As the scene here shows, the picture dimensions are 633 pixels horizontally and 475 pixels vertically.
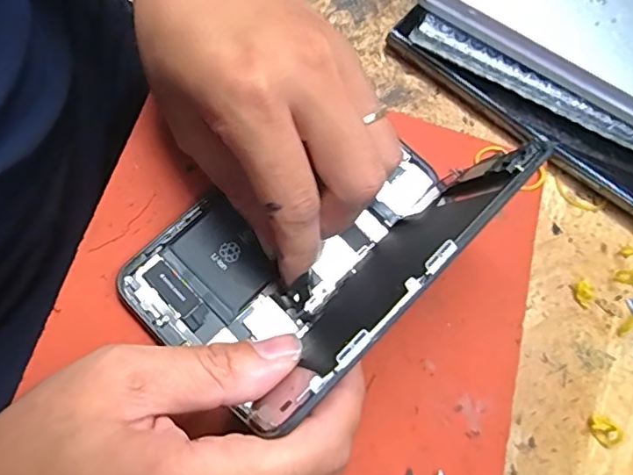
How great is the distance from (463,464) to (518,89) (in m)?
0.184

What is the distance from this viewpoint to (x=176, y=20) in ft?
0.669

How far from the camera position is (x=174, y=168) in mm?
255

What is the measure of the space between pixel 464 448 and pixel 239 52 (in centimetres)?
18.6

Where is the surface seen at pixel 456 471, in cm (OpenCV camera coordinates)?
(5.7, 9.8, 23.6)

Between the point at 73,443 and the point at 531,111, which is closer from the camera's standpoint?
the point at 73,443

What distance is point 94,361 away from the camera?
169mm

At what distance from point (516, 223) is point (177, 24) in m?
0.187

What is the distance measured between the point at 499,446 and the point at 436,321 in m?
0.057

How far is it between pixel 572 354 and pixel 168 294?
18.8 centimetres

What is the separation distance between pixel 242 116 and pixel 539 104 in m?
0.177

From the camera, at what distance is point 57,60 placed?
35.3 cm

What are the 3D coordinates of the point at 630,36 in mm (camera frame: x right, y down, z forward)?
(161, -104, 302)

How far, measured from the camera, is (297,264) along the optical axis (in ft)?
0.721

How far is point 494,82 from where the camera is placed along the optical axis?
0.292 metres

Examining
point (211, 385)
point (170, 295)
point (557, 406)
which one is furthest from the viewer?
point (557, 406)

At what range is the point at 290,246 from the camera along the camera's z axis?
211mm

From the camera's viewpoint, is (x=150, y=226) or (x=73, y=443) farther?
(x=150, y=226)

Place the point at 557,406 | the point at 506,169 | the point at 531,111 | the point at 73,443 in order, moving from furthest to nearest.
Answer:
the point at 531,111
the point at 557,406
the point at 506,169
the point at 73,443

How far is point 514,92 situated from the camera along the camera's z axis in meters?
0.292

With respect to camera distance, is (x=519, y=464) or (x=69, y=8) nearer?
(x=519, y=464)

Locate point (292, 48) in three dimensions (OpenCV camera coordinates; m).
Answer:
(-0.009, -0.067, 0.192)

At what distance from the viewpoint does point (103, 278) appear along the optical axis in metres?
0.233
